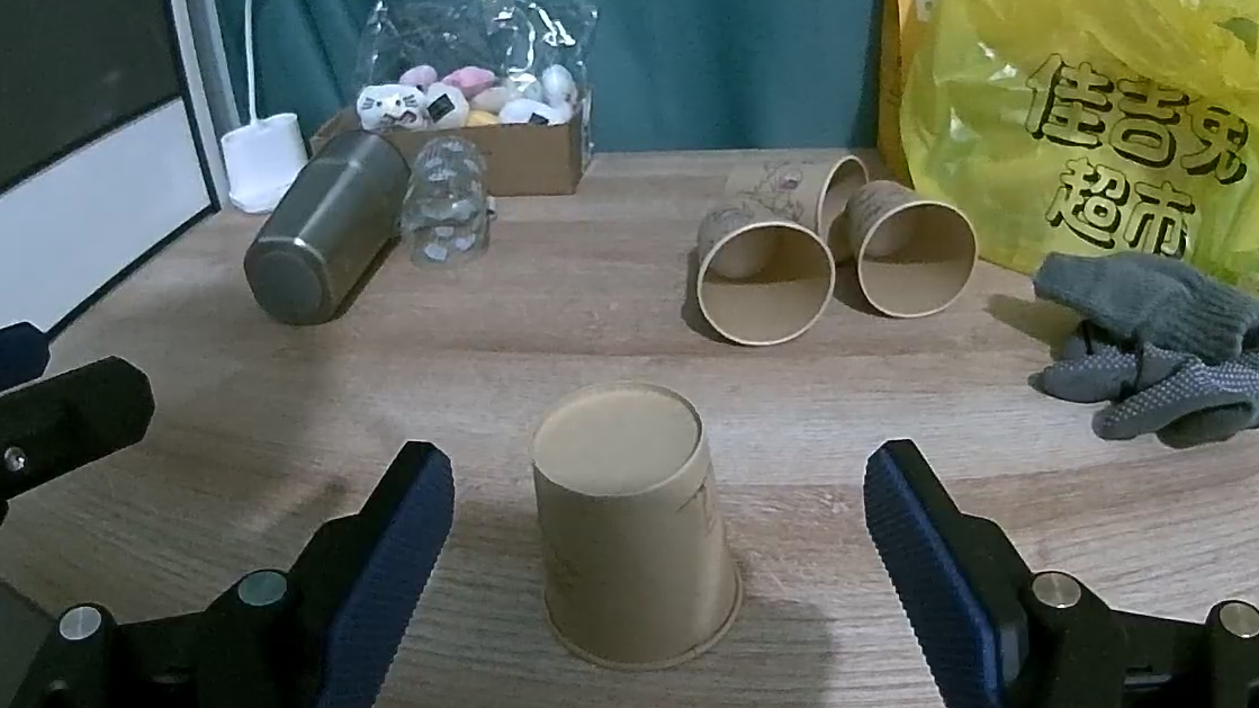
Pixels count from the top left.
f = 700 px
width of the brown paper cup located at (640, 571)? About 2.2 inches
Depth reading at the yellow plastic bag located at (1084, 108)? About 15.7 inches
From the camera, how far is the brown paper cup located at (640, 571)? About 7.6 inches
